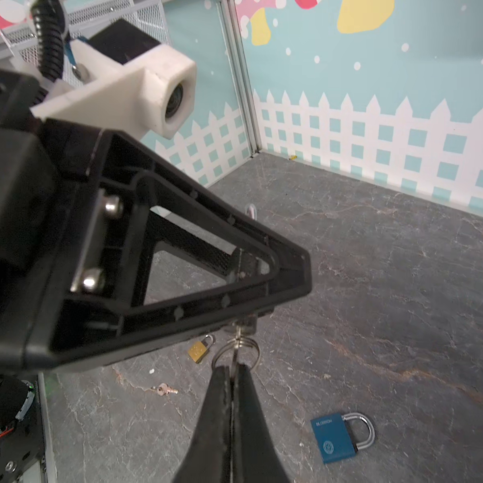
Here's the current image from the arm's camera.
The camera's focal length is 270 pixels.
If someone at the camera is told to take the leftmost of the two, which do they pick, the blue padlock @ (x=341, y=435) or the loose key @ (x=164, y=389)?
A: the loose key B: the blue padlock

A: the loose key

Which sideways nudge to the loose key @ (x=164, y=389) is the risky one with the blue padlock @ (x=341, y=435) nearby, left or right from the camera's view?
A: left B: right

B: right

